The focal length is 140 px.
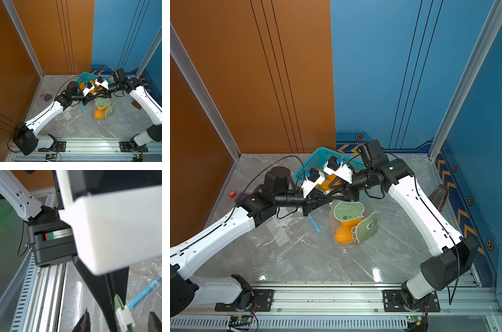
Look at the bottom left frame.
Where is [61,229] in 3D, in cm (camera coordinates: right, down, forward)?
(-1.3, -1.5, 11.3)

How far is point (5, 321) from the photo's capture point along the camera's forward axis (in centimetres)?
50.2

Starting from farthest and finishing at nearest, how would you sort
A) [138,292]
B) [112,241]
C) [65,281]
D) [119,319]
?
[65,281], [138,292], [119,319], [112,241]

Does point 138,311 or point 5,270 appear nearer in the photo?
point 138,311

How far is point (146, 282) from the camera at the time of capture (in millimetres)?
391

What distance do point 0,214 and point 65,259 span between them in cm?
77.0

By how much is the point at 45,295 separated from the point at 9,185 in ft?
1.010

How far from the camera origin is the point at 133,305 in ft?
1.234

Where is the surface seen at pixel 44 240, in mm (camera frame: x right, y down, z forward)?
(-24, -7, 111)

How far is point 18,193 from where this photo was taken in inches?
16.57

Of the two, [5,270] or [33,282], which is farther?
[5,270]

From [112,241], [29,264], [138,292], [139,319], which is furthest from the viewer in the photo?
[29,264]

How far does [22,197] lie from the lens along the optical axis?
1.407 ft

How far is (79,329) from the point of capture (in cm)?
8.4

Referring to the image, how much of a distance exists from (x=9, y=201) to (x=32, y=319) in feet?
1.033

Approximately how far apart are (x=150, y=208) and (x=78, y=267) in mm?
76

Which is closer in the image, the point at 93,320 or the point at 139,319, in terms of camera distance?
the point at 139,319

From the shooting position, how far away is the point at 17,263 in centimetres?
59.4

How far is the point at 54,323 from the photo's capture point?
0.447 meters

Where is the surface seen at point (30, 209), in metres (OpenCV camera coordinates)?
(-0.138, -0.112, 0.450)

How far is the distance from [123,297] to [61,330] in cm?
36.6

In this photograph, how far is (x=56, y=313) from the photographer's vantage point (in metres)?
0.462

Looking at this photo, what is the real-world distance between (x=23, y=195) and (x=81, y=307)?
1.094ft
